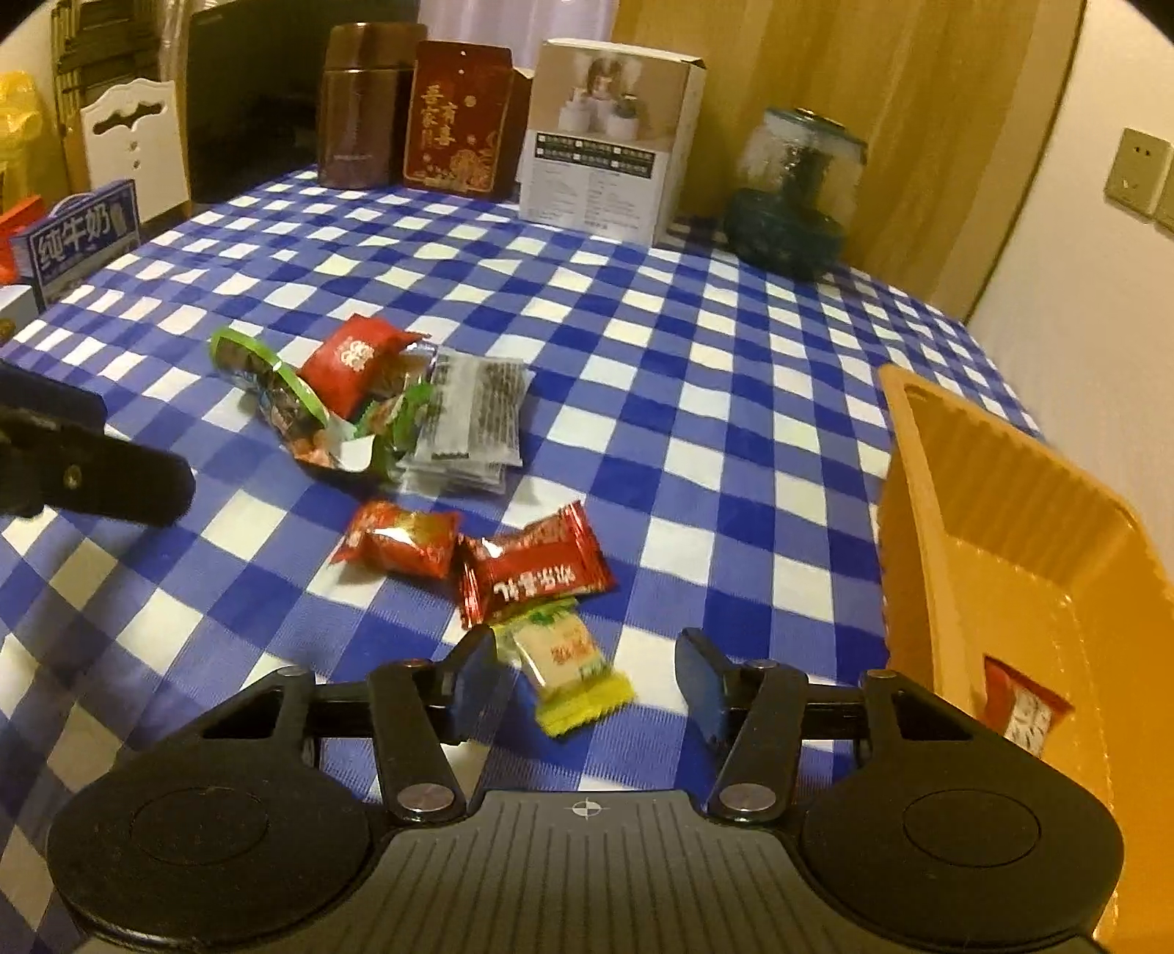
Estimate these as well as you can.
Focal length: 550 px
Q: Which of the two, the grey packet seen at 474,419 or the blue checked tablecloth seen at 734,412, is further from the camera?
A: blue checked tablecloth
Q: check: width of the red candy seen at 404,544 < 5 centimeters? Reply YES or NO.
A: YES
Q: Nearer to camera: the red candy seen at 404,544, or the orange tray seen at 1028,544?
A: red candy
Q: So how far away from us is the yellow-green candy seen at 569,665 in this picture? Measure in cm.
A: 16.4
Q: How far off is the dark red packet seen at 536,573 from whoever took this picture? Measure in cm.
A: 18.4
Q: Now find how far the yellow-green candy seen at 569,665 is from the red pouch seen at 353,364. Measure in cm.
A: 17.3
